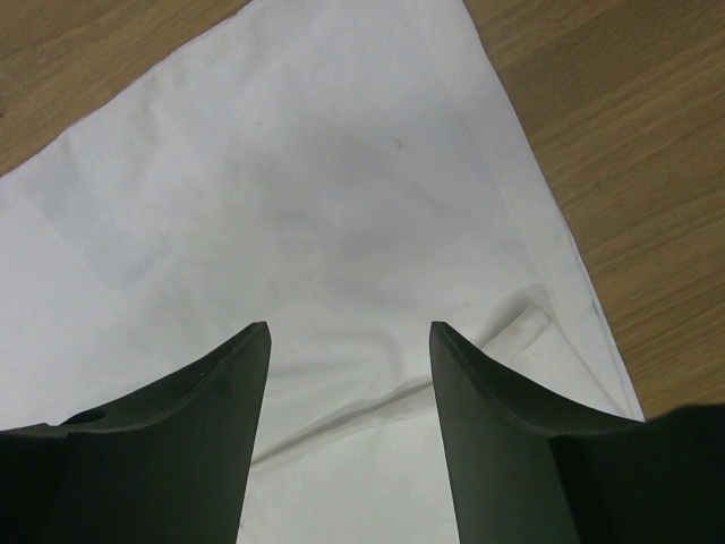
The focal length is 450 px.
> The point at (348, 408) vs the point at (489, 500): how much deeper into the scene is the first, in m?
0.168
> Estimate the camera's range to the point at (289, 212). Answer in m.
0.212
> depth of the point at (275, 450)
Answer in m.
0.255
> Please report the distance between the lens and the point at (532, 241). Answer in m.
0.219
> what is distance of the point at (31, 308) to the camera
Answer in m.
0.224
> What is the depth value of the point at (542, 205), in m?
0.214
